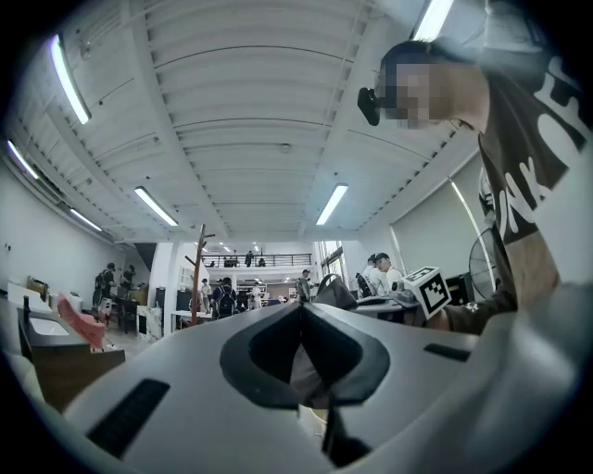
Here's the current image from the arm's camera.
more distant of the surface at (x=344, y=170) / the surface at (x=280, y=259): The surface at (x=280, y=259)
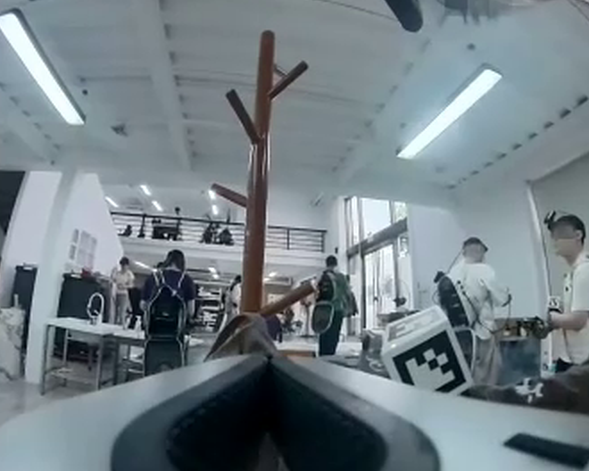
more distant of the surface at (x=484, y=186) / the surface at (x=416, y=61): The surface at (x=484, y=186)
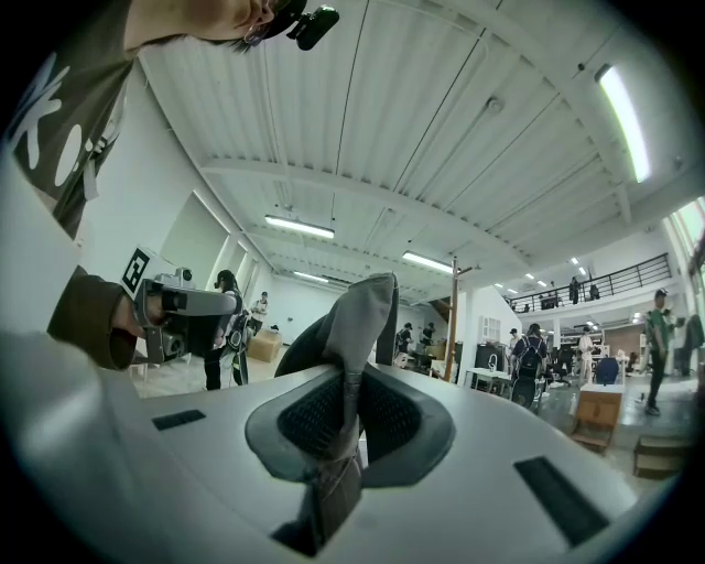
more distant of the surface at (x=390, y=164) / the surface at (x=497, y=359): The surface at (x=497, y=359)
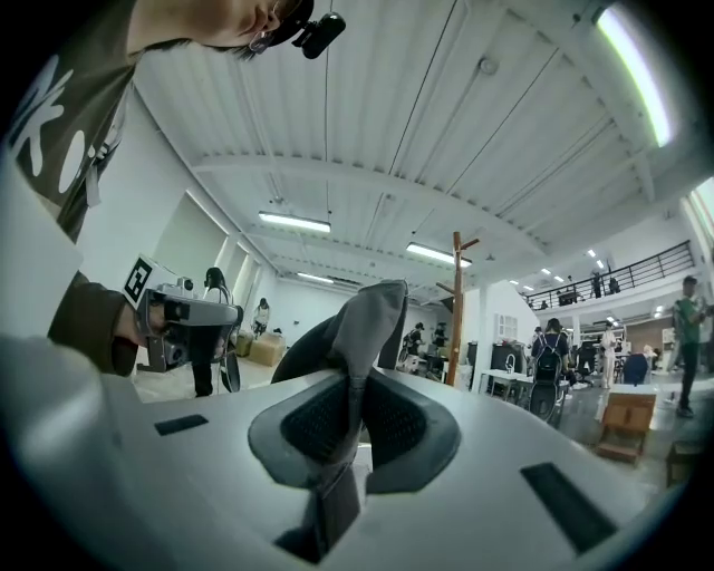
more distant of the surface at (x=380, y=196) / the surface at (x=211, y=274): The surface at (x=380, y=196)
